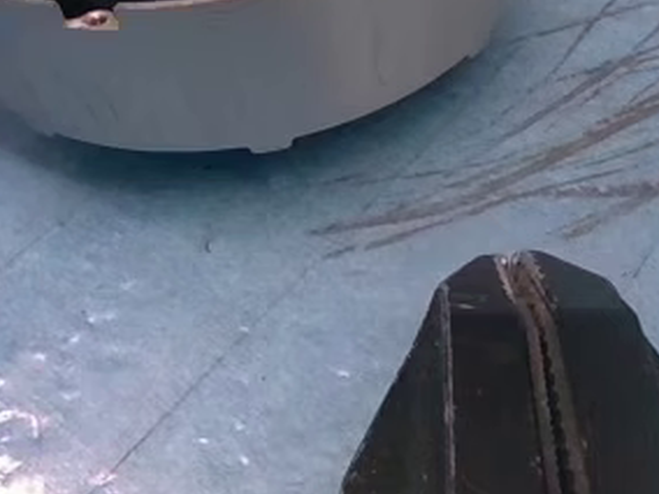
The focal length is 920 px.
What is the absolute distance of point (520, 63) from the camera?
0.15m

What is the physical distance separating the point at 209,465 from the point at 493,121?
0.220ft

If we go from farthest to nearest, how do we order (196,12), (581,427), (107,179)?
(107,179)
(196,12)
(581,427)

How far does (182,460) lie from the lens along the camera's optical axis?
0.11 m

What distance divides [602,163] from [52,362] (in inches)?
3.17

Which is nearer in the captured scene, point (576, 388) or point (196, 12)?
point (576, 388)

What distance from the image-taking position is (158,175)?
0.14 meters

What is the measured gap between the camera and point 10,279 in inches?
5.13

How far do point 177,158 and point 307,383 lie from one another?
0.153 feet

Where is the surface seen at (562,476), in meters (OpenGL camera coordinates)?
(0.017, -0.016, -0.065)

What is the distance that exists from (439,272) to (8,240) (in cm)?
6.2

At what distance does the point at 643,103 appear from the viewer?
0.14 meters

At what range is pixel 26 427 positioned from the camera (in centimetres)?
11.5

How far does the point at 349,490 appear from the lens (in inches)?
2.67

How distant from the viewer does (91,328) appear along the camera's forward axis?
12.3 centimetres

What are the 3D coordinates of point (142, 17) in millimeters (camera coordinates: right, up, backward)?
(-23, 29, -114)

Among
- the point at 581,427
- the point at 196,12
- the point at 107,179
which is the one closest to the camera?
the point at 581,427

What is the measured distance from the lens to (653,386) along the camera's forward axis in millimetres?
72

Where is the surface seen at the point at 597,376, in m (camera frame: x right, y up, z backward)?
(0.021, -0.010, -0.072)

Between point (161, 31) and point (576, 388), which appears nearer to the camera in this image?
point (576, 388)

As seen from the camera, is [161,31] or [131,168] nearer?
[161,31]

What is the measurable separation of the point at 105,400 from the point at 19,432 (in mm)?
11

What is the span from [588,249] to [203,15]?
0.06 m
